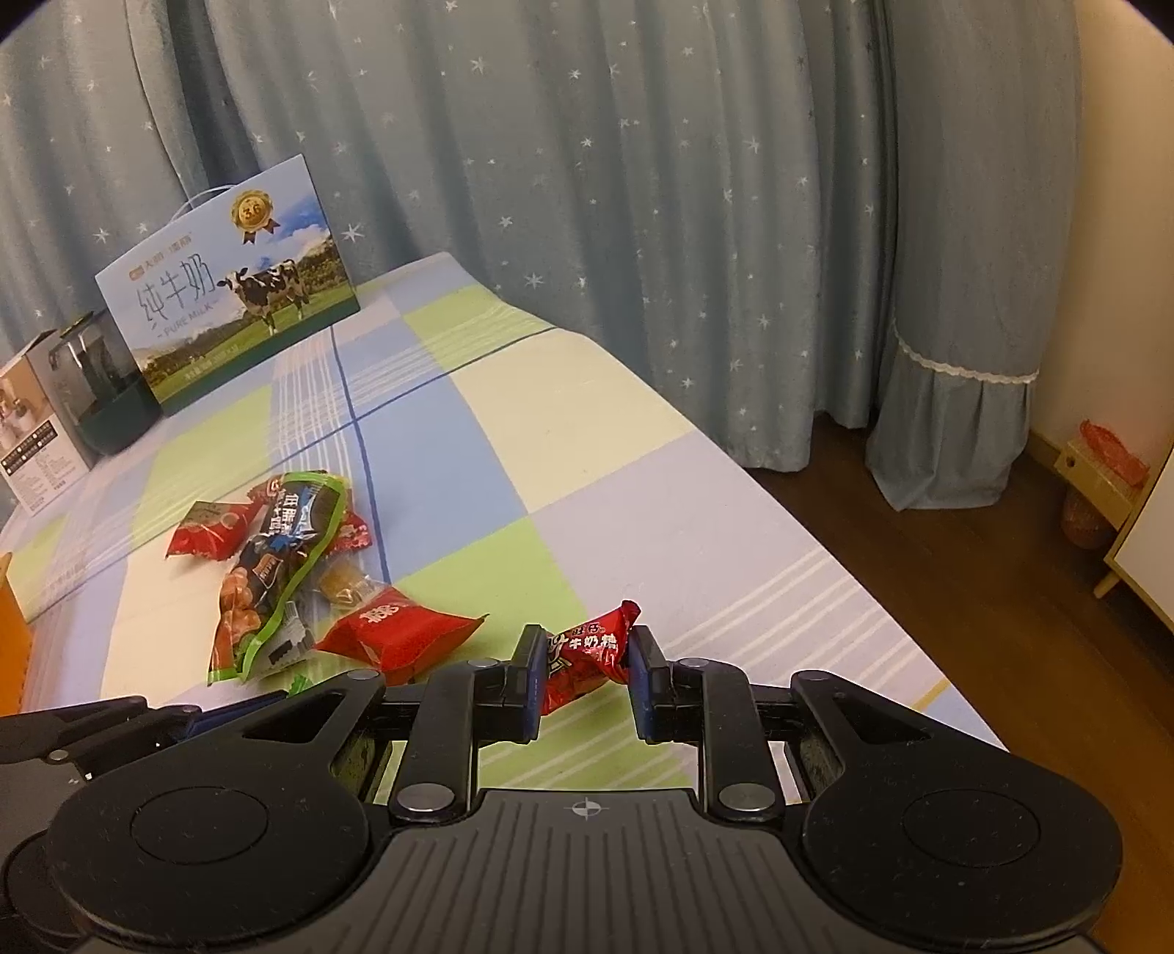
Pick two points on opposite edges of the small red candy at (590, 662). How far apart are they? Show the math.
Actual size ≈ 1.7 cm
Edges: (576, 626), (600, 687)
Apparent size = √((600 − 576)² + (687 − 626)²) = 66 px
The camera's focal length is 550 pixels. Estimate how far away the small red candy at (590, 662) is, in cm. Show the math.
Depth = focal length × actual size / apparent size = 550 × 1.7 / 66 = 14.2 cm
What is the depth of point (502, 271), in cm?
82.2
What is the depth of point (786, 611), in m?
0.197
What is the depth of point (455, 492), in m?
0.290
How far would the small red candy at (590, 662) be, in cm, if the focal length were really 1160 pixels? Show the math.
Depth = focal length × actual size / apparent size = 1160 × 1.7 / 66 = 29.9 cm
